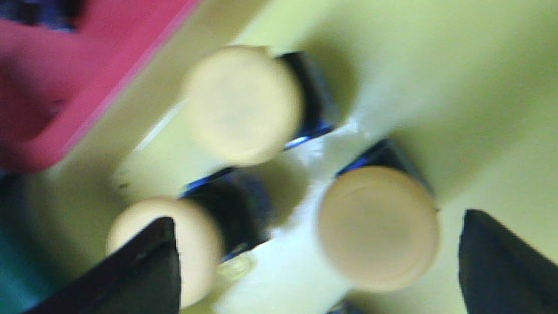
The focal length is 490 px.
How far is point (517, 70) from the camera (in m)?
0.209
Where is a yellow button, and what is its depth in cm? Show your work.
Pixel: (377, 229)
Endpoints: (334, 182), (424, 272)
Size in the image = √((424 - 334)² + (272 - 182)²) = 127 px
Real size ≈ 4.0 cm
Distance from the camera = focal length × real size / size in the image = 490 × 4.0 / 127 = 15.4 cm
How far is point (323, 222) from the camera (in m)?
0.163
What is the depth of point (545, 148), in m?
0.208
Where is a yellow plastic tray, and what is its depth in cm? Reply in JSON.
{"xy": [468, 18], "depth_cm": 21.2}
